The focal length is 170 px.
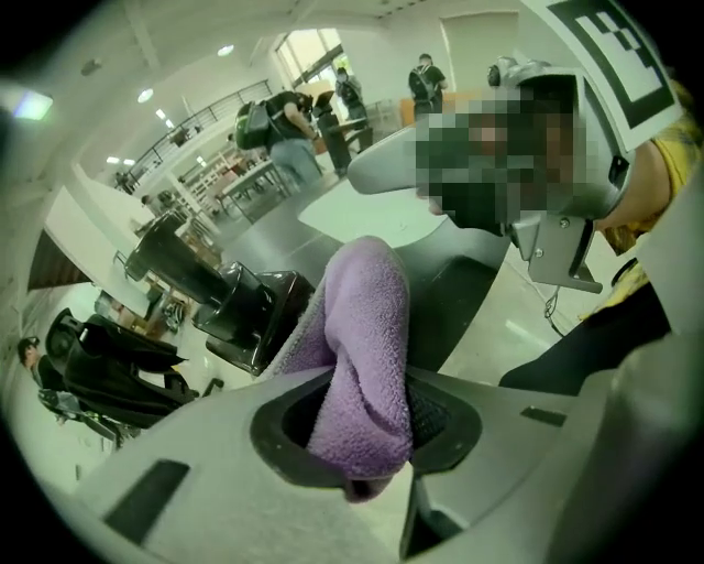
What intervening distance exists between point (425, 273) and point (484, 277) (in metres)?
0.058

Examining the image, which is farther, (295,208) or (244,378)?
(244,378)

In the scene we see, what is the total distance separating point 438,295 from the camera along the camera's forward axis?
14.0cm

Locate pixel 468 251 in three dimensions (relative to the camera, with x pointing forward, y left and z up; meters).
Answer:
(0.155, -0.115, 0.033)

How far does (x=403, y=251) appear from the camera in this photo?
181 millimetres

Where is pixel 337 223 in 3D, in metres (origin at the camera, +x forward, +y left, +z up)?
(0.256, 0.034, 0.096)

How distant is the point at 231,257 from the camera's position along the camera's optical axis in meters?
0.316

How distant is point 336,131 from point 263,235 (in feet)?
1.019

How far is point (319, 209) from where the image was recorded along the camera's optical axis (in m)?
0.306

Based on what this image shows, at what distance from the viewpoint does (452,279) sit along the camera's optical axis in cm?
14.4

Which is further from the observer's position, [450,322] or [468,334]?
[468,334]

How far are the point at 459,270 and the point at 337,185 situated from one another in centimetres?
34.0

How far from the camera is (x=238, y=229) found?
6.769 feet

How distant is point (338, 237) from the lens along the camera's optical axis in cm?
23.2

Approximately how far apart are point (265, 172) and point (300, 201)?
2.090 m

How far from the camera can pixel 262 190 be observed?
2.476m
